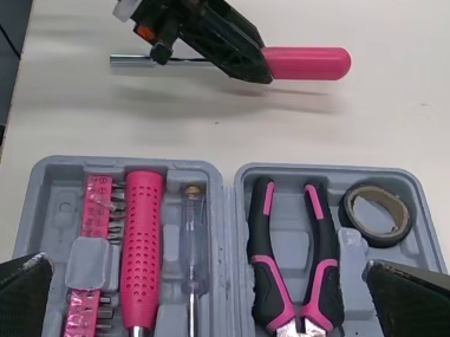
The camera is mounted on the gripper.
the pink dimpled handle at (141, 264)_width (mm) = 21
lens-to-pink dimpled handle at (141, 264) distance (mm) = 255
